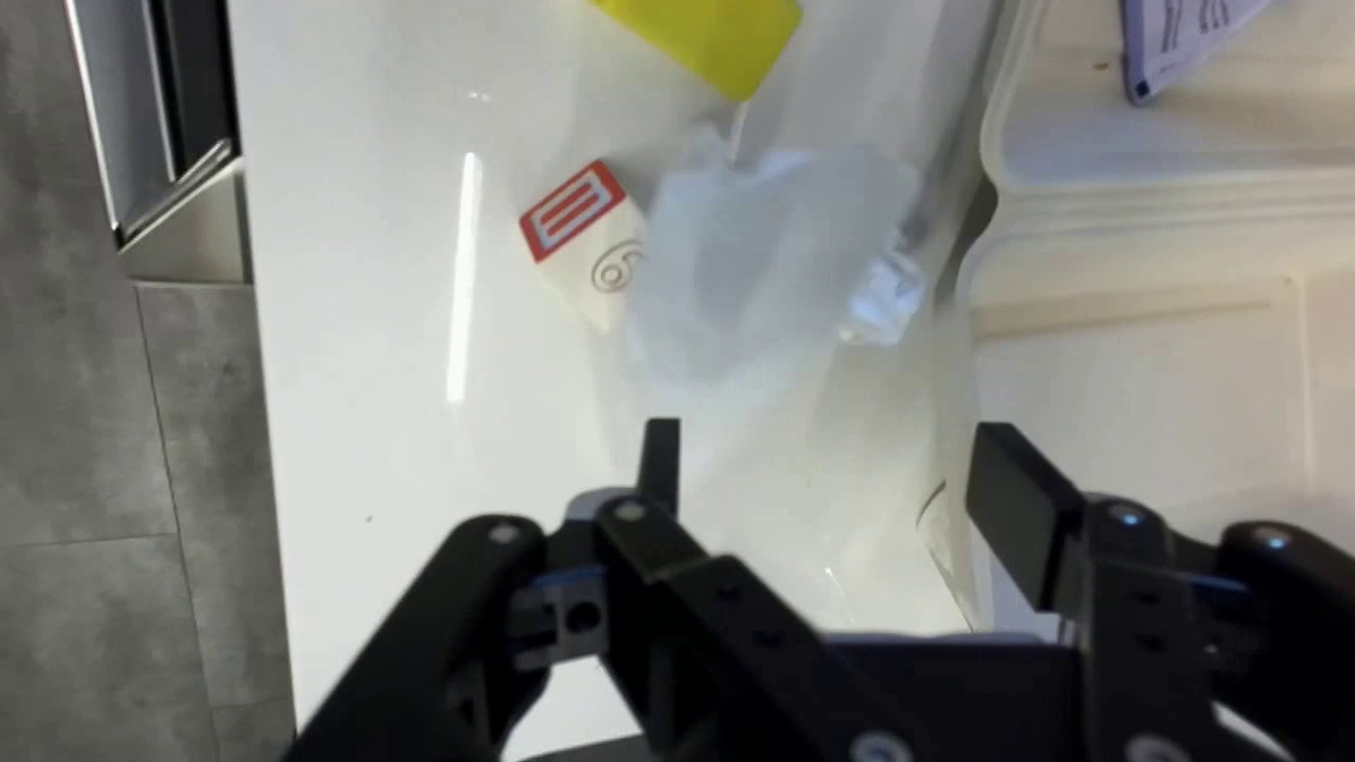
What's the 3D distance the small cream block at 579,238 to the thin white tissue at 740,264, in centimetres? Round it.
6 centimetres.
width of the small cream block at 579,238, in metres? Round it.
0.03 metres.
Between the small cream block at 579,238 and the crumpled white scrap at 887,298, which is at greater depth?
The crumpled white scrap.
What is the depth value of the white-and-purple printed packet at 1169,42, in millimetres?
256 millimetres.
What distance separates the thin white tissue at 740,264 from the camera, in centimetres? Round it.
25 centimetres.
